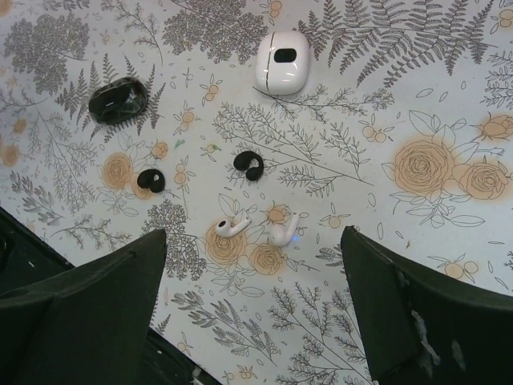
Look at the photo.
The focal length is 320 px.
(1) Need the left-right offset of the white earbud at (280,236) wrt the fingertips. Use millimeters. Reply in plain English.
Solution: To be in line with the white earbud at (280,236), the fingertips should slide 21 mm right.
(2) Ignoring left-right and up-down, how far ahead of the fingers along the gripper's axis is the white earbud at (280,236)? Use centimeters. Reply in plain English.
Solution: The along-axis distance from the fingertips to the white earbud at (280,236) works out to 5.8 cm.
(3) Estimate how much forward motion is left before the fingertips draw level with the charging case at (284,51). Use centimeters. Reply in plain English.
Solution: The approach-axis offset between the TCP and the charging case at (284,51) is 17.4 cm.
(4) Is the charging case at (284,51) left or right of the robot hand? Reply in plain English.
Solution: Measured against the claw, the charging case at (284,51) lies right.
